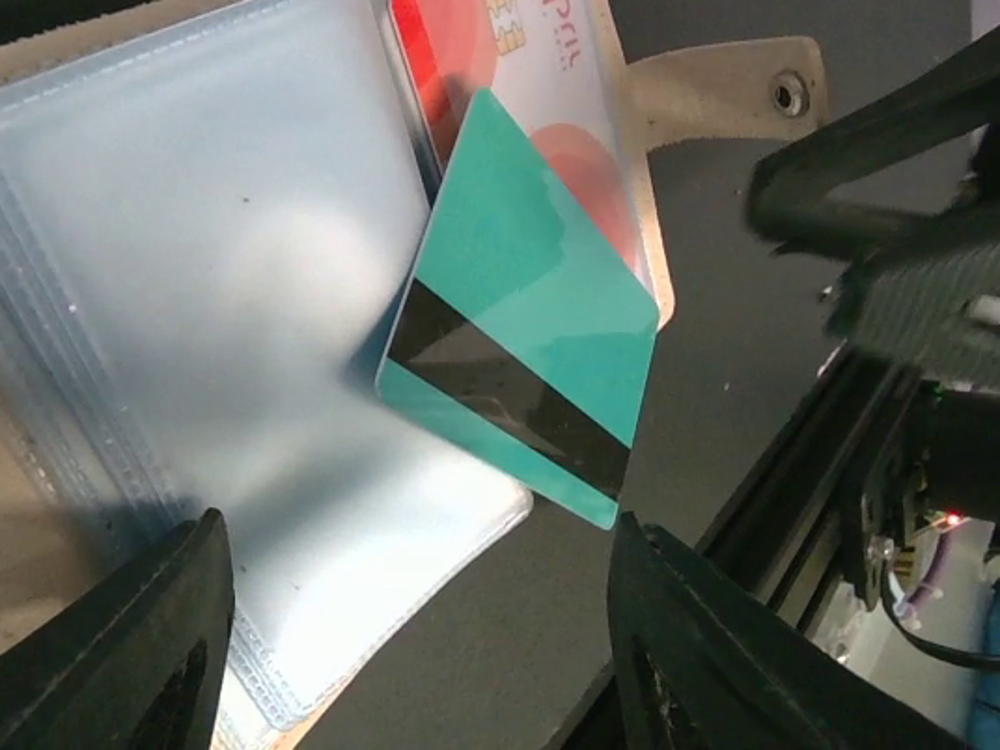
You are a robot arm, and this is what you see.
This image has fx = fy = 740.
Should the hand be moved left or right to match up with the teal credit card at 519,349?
right

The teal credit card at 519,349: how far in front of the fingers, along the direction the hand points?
3.8 centimetres

